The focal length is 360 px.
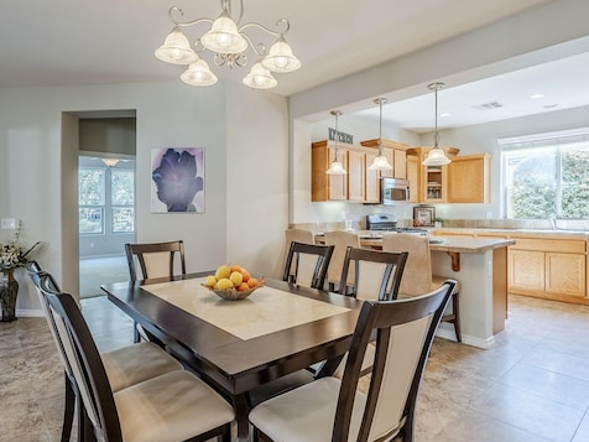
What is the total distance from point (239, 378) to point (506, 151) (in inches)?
253

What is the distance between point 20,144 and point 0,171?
1.28 feet

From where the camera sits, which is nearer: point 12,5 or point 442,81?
point 12,5

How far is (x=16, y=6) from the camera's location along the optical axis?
2453 millimetres

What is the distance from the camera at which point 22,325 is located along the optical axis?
3.88 meters

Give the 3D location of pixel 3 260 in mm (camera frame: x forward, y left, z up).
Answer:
(3880, 3178, -427)

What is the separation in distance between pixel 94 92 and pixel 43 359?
2.87 metres

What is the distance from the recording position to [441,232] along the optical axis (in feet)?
20.1

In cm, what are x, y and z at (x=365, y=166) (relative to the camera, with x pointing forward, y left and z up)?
(544, -107, 83)

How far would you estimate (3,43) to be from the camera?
301 centimetres

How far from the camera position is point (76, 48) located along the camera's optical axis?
123 inches

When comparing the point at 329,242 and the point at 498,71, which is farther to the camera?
the point at 329,242

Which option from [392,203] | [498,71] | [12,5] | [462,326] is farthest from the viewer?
[392,203]

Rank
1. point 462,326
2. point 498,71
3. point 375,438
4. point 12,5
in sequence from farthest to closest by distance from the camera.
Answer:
1. point 462,326
2. point 498,71
3. point 12,5
4. point 375,438

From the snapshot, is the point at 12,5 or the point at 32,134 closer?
the point at 12,5

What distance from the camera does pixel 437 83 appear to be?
3.23 meters

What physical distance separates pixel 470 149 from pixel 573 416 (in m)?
5.11

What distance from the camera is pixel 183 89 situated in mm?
4029

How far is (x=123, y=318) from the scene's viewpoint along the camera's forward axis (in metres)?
4.13

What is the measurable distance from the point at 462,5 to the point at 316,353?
2549 mm

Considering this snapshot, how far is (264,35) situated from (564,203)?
5292 millimetres

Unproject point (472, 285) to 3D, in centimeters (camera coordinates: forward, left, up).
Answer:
(341, -164, -59)

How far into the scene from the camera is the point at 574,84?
431cm
